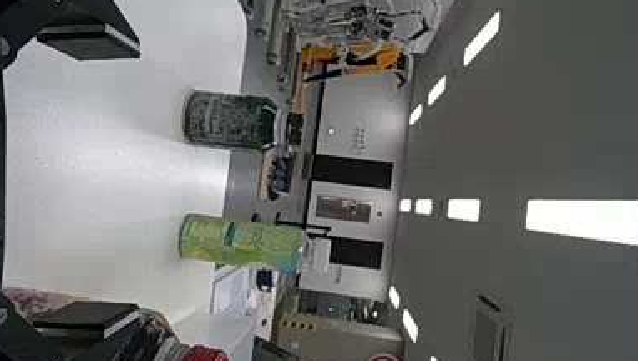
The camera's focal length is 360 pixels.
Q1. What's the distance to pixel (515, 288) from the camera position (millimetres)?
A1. 3468 millimetres

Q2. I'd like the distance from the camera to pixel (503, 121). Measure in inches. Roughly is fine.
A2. 172 inches

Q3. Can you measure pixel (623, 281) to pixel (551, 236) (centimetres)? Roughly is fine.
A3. 81 centimetres

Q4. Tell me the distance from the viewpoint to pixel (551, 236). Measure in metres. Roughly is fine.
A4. 2.99 metres

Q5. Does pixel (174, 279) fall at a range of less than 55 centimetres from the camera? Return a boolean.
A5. True

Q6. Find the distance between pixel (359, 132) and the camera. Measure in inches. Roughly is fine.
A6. 420 inches

